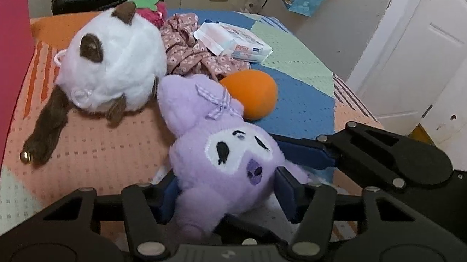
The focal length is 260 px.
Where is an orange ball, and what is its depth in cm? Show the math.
Pixel: (254, 88)
Opposite edges: (239, 71), (269, 113)
Span in the image = sqrt((269 - 239)^2 + (113 - 71)^2) = 52 px
Real span: about 4.1 cm
Distance from the camera = focal length * real span / span in the image = 260 * 4.1 / 52 = 20.5 cm
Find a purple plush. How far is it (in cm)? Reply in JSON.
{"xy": [224, 160], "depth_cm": 13.7}
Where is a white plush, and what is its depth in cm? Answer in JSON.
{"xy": [134, 59], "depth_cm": 16.0}
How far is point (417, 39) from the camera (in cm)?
72.3
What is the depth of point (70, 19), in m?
0.27
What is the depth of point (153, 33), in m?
0.18
